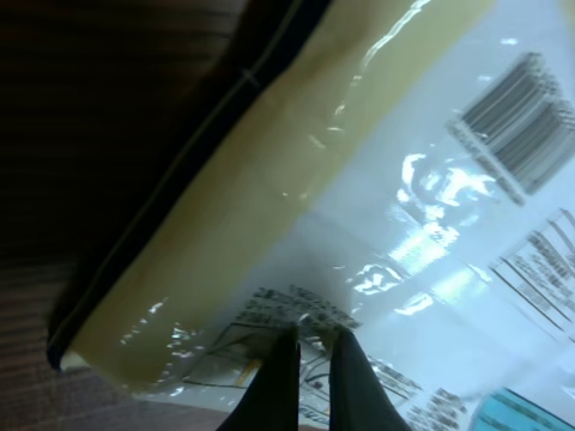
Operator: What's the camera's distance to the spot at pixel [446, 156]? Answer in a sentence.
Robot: Relative to the camera, the spot at pixel [446, 156] sits at a depth of 0.095 metres.
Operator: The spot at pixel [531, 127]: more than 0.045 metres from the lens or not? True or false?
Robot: true
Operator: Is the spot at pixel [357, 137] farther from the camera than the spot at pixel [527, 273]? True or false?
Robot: false
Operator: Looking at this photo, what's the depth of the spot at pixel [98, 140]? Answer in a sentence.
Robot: The z-distance from the camera to the spot at pixel [98, 140] is 0.086 metres.
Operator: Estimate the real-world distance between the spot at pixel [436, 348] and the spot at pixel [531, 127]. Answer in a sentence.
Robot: The straight-line distance between the spot at pixel [436, 348] and the spot at pixel [531, 127] is 0.070 metres.
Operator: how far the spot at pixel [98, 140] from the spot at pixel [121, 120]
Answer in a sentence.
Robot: As the crow flies, the spot at pixel [98, 140] to the spot at pixel [121, 120] is 0.007 metres.
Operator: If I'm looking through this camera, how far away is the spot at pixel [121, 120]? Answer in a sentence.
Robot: The spot at pixel [121, 120] has a depth from the camera of 0.086 metres.
